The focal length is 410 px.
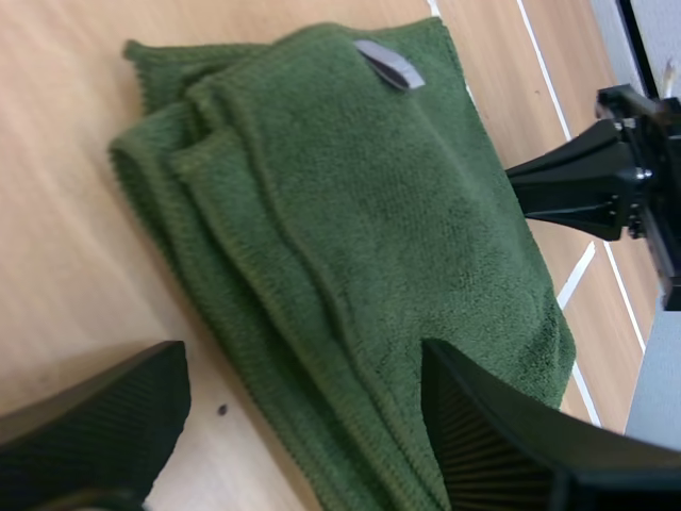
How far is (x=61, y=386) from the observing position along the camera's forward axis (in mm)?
100

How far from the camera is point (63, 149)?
10.8 cm

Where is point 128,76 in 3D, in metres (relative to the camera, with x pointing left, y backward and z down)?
(0.066, -0.122, -0.053)

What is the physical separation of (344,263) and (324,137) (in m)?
0.041

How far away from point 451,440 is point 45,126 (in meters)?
0.127

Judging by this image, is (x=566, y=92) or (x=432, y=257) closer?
(x=432, y=257)

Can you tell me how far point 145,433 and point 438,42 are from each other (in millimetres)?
208

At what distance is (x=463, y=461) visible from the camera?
0.278ft

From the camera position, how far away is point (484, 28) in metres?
0.291

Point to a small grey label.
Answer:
(388, 64)

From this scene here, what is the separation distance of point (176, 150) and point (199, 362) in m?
0.062

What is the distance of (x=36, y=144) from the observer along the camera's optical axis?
0.343ft

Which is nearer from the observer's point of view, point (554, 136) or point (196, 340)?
point (196, 340)

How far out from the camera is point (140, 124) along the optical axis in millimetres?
111

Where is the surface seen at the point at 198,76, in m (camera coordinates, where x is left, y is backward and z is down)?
(0.046, -0.127, -0.054)

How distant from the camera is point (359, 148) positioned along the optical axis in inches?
5.52

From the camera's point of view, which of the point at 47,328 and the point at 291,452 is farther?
the point at 291,452

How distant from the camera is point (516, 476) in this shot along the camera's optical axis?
0.065 metres
